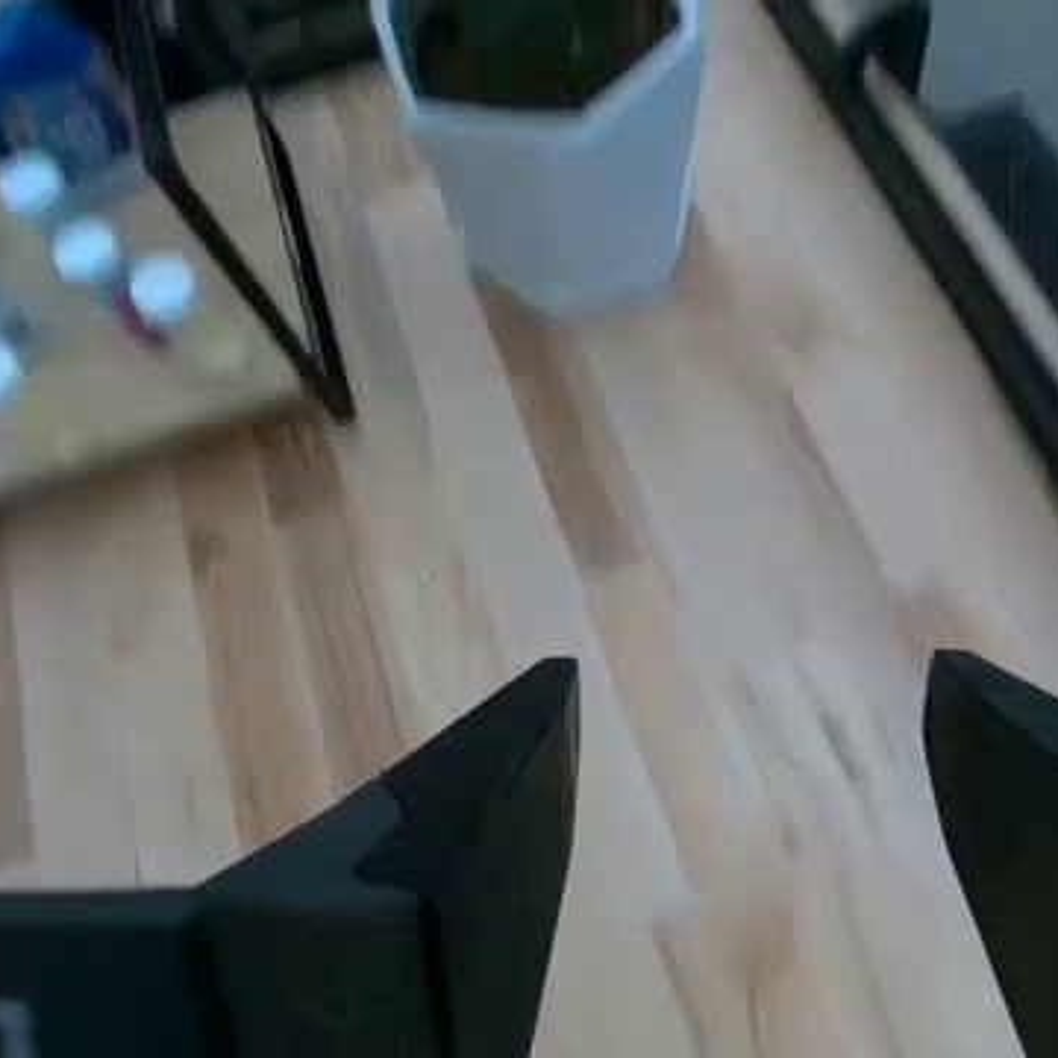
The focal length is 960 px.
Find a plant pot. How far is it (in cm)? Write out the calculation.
Pixel: (565, 180)
Edge pixels: (421, 157), (689, 157)
Span in pixels = 689 − 421 = 268 px
Actual span ≈ 11.8 cm
Distance from the camera = focal length × actual span ÷ span in pixels = 960 × 11.8 ÷ 268 = 42.3 cm
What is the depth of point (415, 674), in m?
0.432
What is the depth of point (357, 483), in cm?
47.2
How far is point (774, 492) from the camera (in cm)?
45.7
